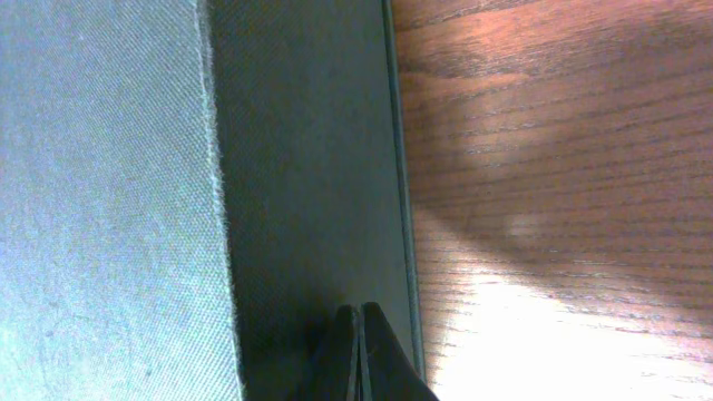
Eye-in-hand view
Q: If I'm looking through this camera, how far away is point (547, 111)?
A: 10.8 cm
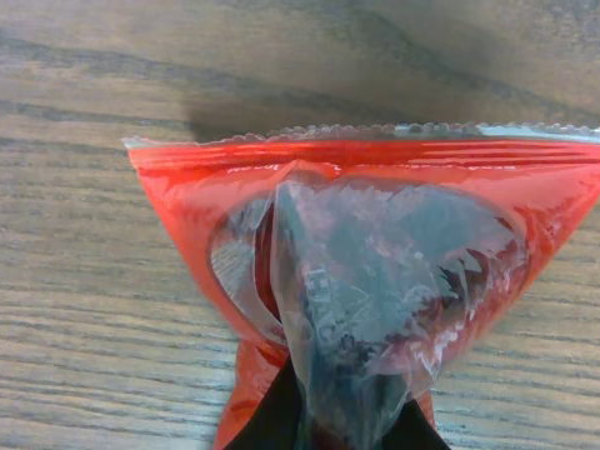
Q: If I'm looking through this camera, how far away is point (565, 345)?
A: 12.3 cm
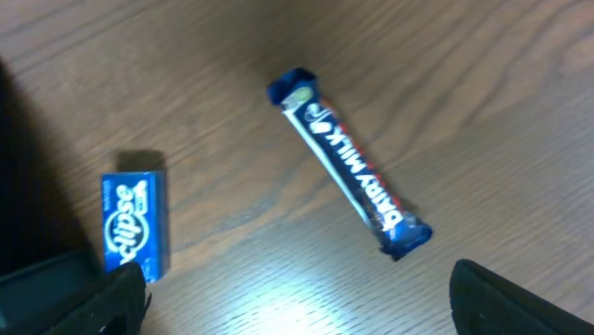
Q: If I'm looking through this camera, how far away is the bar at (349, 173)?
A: 21.3 cm
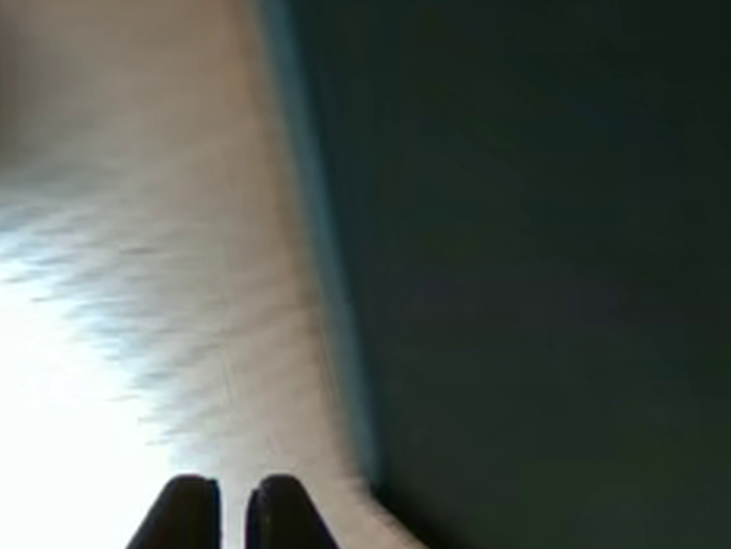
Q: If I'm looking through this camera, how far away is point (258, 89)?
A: 13.0 cm
